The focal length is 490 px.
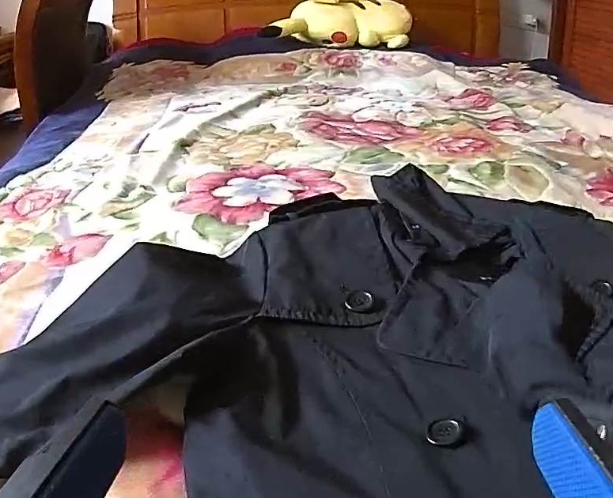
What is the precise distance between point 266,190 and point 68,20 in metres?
0.900

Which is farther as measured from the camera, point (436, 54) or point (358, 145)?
point (436, 54)

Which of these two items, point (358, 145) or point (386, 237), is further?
point (358, 145)

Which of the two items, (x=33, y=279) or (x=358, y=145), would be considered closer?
(x=33, y=279)

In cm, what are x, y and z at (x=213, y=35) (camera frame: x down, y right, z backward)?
(-72.8, -32.2, -154.2)

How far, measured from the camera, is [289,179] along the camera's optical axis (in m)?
0.627

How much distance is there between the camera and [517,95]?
1.136 meters

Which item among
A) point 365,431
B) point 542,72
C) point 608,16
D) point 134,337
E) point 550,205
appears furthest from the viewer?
point 542,72

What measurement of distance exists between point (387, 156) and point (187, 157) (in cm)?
29.9

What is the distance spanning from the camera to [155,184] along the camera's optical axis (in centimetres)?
62.4

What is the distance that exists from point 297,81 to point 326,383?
105.3 centimetres

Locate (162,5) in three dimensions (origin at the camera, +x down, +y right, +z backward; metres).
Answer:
(-0.840, -0.501, -1.490)

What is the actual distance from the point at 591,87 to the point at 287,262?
4.520ft

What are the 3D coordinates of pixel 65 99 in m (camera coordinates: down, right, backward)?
(-0.390, -0.623, -1.113)

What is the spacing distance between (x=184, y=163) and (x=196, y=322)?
0.434 metres

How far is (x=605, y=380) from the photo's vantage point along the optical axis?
0.291 meters

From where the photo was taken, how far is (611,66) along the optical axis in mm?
1184

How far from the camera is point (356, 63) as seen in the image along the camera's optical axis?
135.3 centimetres

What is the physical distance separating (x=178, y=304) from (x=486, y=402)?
21.3cm

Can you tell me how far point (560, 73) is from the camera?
4.481ft

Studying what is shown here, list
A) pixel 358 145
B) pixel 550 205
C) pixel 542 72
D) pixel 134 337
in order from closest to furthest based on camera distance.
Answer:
pixel 134 337
pixel 550 205
pixel 358 145
pixel 542 72

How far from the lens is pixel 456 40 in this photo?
1.640 m

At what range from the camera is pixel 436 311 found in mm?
366
